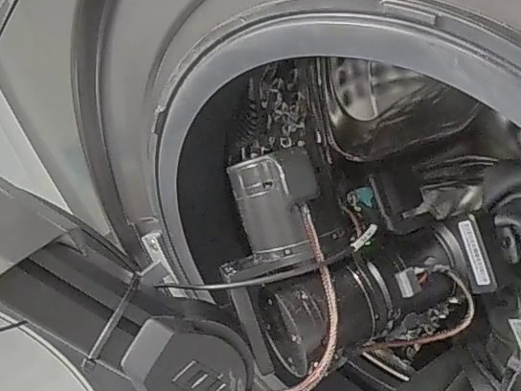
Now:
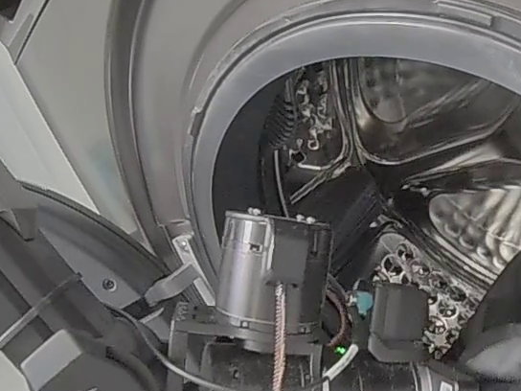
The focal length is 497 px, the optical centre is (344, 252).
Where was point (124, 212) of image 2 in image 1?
[96, 212]
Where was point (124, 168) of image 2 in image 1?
[93, 167]
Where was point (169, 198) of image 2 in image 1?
[138, 197]
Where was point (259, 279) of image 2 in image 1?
moved
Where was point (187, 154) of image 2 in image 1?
[152, 153]
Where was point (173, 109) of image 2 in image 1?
[138, 108]
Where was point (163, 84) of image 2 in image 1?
[128, 84]
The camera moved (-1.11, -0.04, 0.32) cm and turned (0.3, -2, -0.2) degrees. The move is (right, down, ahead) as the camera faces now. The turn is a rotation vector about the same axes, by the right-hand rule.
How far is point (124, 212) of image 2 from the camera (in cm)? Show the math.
In image 1: (96, 212)
Lens distortion: too large to triangulate
Estimated depth ≈ 37.9 cm
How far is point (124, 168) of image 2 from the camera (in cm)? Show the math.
In image 1: (93, 167)
Lens distortion: too large to triangulate
Estimated depth ≈ 33.5 cm
